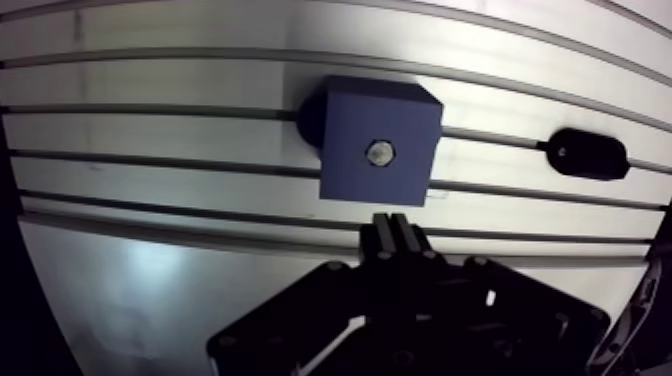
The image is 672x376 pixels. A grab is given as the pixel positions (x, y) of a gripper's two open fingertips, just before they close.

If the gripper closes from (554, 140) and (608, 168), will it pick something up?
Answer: No

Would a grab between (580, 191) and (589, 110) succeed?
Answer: No

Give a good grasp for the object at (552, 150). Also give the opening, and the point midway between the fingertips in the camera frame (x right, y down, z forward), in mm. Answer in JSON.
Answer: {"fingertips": [[590, 189], [603, 126]], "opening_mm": 67, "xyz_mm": [273, -33, 307]}

